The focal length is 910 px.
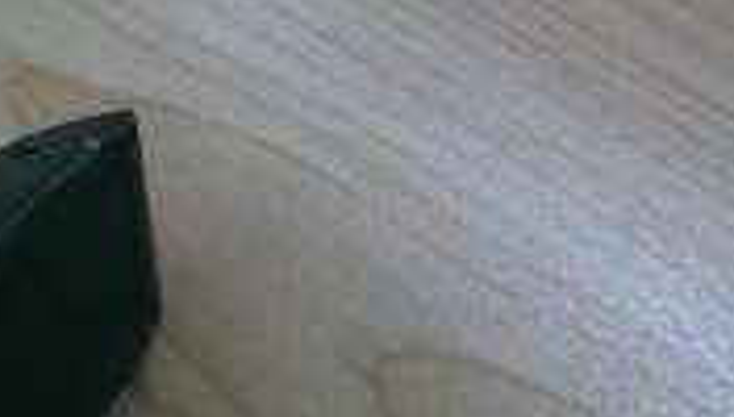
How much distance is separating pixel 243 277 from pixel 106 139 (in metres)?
0.03

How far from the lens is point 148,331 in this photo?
99 millimetres

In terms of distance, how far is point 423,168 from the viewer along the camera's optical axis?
4.10 inches

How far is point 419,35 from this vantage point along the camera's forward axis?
11.0cm

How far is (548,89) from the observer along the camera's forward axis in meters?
0.10

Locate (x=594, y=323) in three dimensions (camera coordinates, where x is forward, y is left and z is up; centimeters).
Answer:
(9.5, -2.4, -1.2)

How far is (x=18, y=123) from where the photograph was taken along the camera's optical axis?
114 millimetres

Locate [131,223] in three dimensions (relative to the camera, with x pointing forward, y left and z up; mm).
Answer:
(85, 20, -1)

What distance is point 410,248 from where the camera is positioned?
101 mm

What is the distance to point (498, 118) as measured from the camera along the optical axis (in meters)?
0.10

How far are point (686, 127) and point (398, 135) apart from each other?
0.03 m

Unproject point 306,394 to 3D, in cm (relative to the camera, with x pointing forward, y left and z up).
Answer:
(9.8, 0.6, -1.9)

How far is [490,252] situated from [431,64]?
24mm

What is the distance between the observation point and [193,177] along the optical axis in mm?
108

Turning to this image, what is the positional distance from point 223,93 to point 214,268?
0.02m

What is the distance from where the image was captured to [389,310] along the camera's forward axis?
100mm

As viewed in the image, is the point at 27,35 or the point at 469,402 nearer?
the point at 469,402
